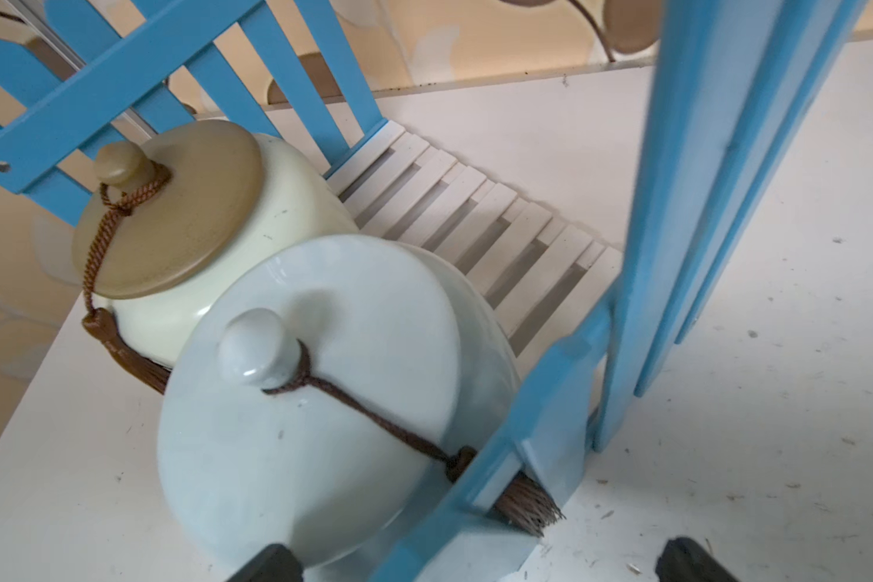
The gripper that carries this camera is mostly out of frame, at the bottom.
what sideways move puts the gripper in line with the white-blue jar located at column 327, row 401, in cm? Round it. Left by 4 cm
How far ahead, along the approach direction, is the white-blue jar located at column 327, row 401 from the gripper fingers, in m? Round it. 0.03 m
